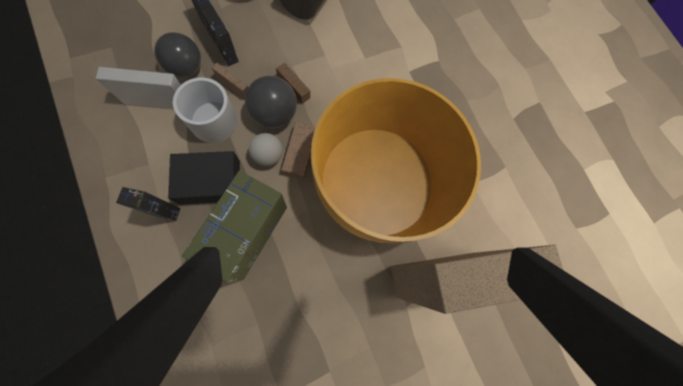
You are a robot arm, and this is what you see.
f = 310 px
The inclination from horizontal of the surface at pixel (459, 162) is 86°.
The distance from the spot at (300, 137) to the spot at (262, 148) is 5.7 cm.
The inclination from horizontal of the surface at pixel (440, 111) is 88°.
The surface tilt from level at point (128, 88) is 90°.
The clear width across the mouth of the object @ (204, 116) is 5.5 cm.
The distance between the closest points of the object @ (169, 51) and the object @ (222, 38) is 2.6 cm.
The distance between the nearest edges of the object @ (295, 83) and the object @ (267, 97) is 1.0 cm.
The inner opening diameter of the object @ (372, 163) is 17.7 cm.
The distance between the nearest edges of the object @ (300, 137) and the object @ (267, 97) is 0.6 cm.
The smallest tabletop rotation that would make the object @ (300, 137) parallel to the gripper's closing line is 77°.
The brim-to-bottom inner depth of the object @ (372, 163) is 10.1 cm.
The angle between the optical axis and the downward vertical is 15°.
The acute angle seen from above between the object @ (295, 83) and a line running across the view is 49°.
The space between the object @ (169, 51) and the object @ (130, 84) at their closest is 2.1 cm.
